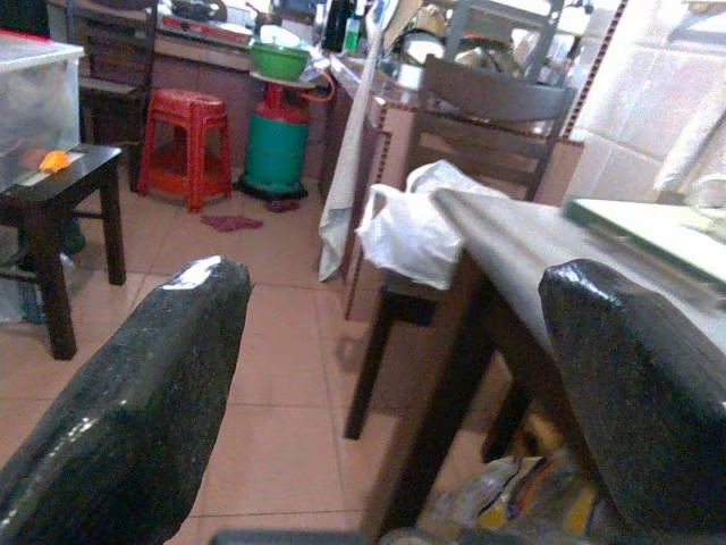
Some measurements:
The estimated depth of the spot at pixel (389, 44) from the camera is 1168 mm.
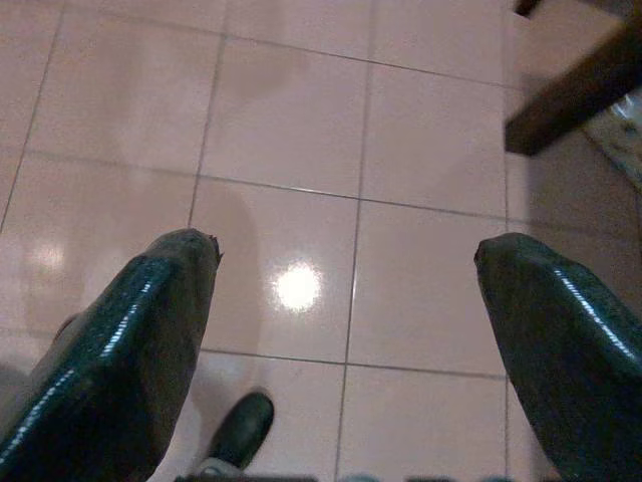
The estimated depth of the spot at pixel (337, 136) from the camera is 786 mm.
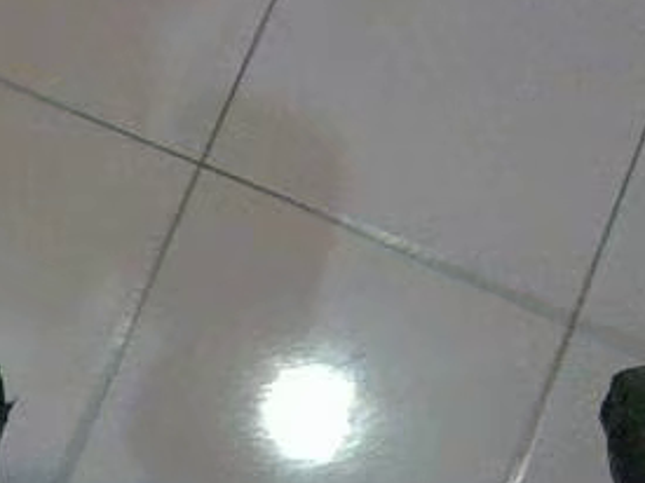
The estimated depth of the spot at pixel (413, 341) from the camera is 688 mm.
